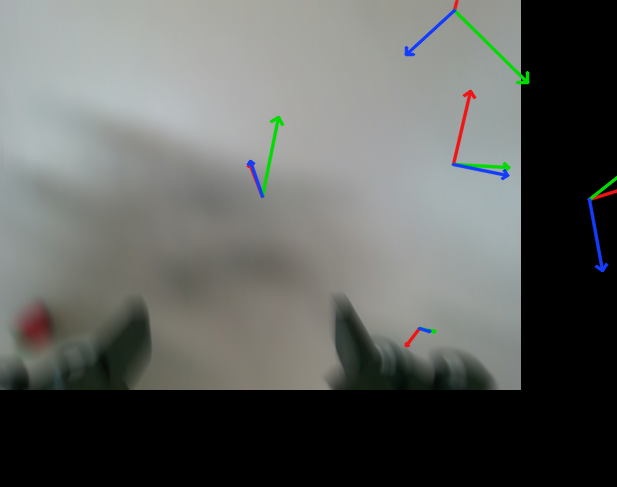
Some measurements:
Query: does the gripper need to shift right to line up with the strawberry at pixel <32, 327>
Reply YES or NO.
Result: NO
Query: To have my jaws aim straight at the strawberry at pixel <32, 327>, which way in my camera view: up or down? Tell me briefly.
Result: Needs to go down.
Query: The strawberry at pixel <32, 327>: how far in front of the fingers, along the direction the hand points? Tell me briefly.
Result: 14.8 cm more.
